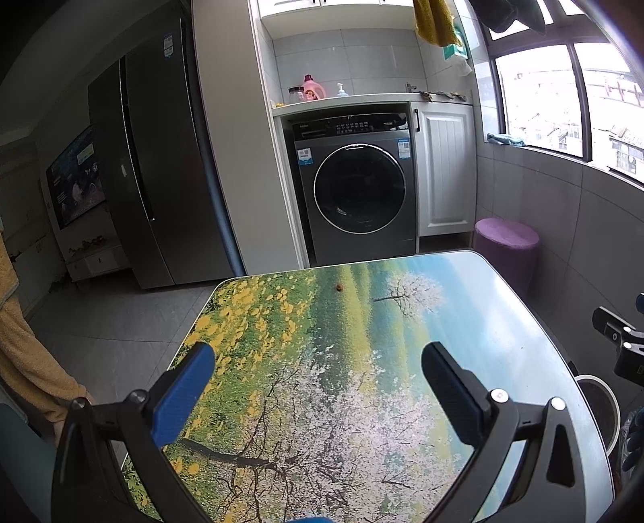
Length of the straight line joining the desk located at (362,322) and the spot at (337,314)?
Options: 2.2 centimetres | 1.1 centimetres | 4.5 centimetres | 0.5 centimetres
4.5 centimetres

Where along the depth axis is the brown crumb located at (339,287), counting from the camera?
Options: 23.6 centimetres | 44.0 centimetres
44.0 centimetres

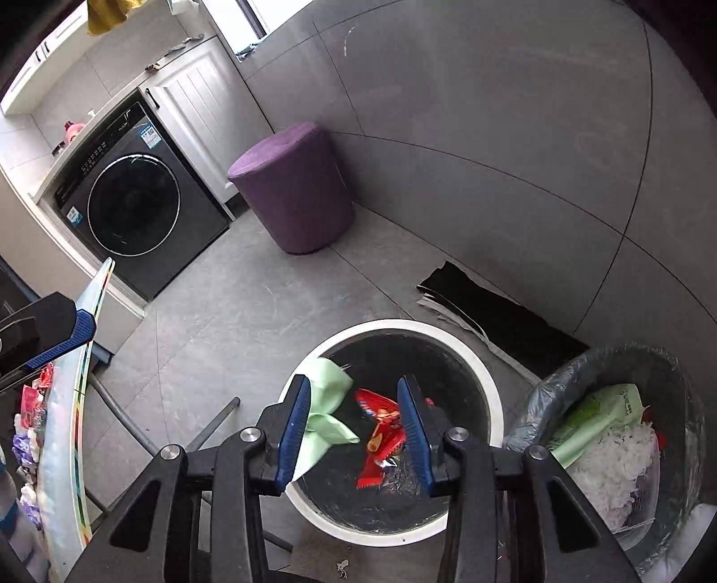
Length of the straight line joining the purple stool located at (293,189) and the washing machine located at (129,211)?
Options: 41.9 centimetres | 85.3 centimetres
85.3 centimetres

Where along the depth axis is the purple stool located at (293,189), counting from the camera?
Options: 68.9 centimetres | 112.4 centimetres
68.9 centimetres

